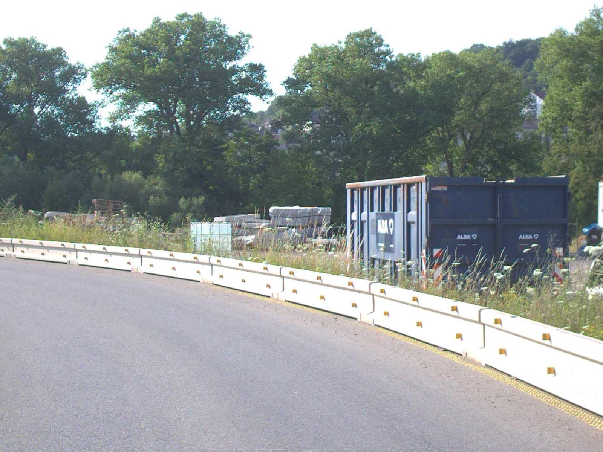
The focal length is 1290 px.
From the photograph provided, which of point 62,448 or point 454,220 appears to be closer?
point 62,448

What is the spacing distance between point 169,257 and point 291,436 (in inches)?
716

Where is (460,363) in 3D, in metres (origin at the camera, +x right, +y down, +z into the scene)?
(1.52, 1.30, 12.35)

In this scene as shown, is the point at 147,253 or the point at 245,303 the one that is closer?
the point at 245,303

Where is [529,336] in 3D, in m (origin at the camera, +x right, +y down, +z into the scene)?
(1.94, 0.94, 10.98)

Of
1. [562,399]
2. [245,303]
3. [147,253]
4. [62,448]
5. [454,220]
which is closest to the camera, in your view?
[62,448]

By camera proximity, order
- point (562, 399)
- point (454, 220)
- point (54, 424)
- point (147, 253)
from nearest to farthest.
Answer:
point (54, 424) < point (562, 399) < point (454, 220) < point (147, 253)

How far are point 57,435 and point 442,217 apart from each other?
13685 millimetres

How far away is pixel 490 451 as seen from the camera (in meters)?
8.10

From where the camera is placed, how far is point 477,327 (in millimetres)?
12656

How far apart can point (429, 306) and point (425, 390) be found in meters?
3.69

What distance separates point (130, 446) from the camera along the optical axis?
26.9 ft

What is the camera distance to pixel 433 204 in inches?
865

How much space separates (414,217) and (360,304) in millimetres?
6777

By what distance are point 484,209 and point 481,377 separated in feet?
35.1

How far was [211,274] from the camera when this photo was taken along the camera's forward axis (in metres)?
24.2

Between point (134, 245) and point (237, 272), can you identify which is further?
point (134, 245)

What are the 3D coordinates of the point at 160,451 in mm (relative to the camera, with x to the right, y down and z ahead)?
(-880, 1394, 8047)

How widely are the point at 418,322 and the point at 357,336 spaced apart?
28.4 inches

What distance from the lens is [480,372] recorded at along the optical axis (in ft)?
38.3

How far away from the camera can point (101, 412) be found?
9577mm

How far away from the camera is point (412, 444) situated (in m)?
8.17

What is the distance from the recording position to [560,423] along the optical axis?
901cm
